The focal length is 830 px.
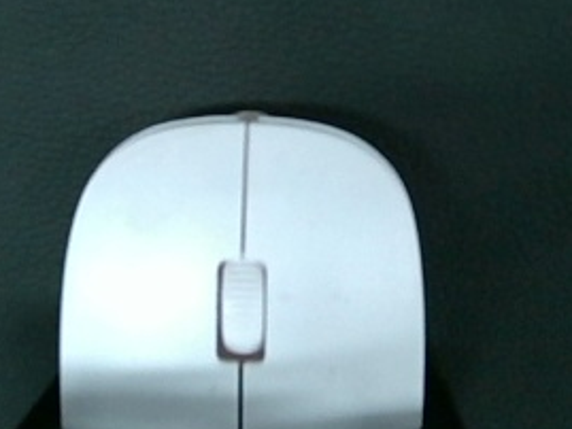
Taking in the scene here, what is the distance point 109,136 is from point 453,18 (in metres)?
0.06

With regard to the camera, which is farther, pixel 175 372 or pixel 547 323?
pixel 547 323

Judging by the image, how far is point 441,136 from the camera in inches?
5.32

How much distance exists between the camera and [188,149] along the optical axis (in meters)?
0.12

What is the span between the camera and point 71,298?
126mm

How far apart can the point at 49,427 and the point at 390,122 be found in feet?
0.25

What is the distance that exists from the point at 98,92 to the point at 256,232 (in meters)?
0.04

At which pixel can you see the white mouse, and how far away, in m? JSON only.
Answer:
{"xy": [241, 306], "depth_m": 0.124}

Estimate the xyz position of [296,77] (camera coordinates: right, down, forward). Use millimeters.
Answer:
(2, -22, 133)

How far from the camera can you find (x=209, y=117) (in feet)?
0.41

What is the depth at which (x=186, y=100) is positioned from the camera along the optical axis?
135 mm

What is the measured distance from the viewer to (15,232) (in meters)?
0.15

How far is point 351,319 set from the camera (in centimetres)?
12.5

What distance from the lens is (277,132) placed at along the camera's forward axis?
121mm

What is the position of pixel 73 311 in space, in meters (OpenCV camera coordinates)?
(-0.032, 0.014, 0.126)

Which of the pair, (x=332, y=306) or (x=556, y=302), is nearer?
(x=332, y=306)
